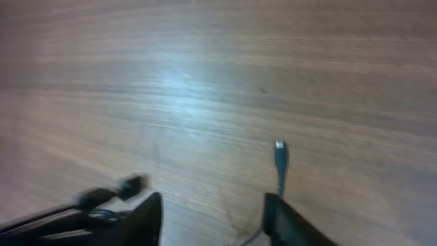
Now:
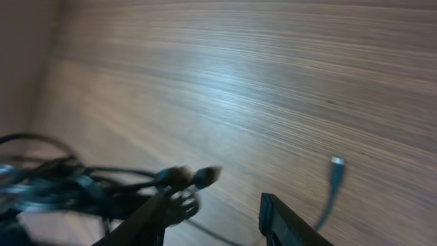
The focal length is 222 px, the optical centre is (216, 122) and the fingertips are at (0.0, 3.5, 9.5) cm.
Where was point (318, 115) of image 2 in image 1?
[254, 105]
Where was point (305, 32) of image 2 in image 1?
[231, 29]
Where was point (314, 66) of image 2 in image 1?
[243, 60]
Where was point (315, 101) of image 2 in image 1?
[249, 92]
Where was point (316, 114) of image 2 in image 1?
[252, 104]
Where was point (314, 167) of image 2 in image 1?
[259, 155]
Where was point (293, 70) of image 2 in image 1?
[225, 66]
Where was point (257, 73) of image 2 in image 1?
[194, 73]
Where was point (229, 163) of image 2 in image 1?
[181, 166]
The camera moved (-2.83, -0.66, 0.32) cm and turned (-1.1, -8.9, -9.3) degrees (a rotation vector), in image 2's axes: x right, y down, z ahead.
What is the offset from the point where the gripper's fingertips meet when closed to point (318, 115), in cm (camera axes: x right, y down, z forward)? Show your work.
In image 1: (254, 105)
Lens distortion: small
With the camera's turn undone = (254, 105) rotated by (1.1, 8.9, 9.3) degrees = (293, 109)
Disparity in x = 293 - 318 = -25 px
Pixels from centre = 293 - 216 = 77 px
Depth = (focal length * move right - pixels from centre * move ahead) / disparity = (222 * (-2.83) - 77 * 0.32) / (-25) = (-628.26 - 24.64) / (-25) = -652.9 / (-25) = 26.1 cm
Right of the camera = (x - centre x) * depth / focal length = (318 - 216) * 26.1 / 222 = 12.0 cm
Down from the camera = (y - centre y) * depth / focal length = (115 - 122) * 26.1 / 222 = -0.8 cm
From the fingertips = (right, down, depth) - fingertips = (12.0, -0.8, 26.1) - (0.0, 3.5, 9.5) = (12.0, -4.3, 16.6) cm
Would closing now pinch that exact spot? no
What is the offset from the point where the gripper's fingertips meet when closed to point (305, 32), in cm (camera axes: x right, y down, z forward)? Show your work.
In image 1: (231, 29)
Lens distortion: small
With the camera's turn undone = (231, 29) rotated by (1.1, 8.9, 9.3) degrees = (282, 28)
Disparity in x = 282 - 305 = -23 px
Pixels from centre = 282 - 216 = 66 px
Depth = (focal length * move right - pixels from centre * move ahead) / disparity = (222 * (-2.83) - 66 * 0.32) / (-23) = (-628.26 - 21.12) / (-23) = -649.38 / (-23) = 28.2 cm
Right of the camera = (x - centre x) * depth / focal length = (305 - 216) * 28.2 / 222 = 11.3 cm
Down from the camera = (y - centre y) * depth / focal length = (32 - 122) * 28.2 / 222 = -11.4 cm
From the fingertips = (right, down, depth) - fingertips = (11.3, -11.4, 28.2) - (0.0, 3.5, 9.5) = (11.3, -14.9, 18.7) cm
Would closing now pinch that exact spot? no
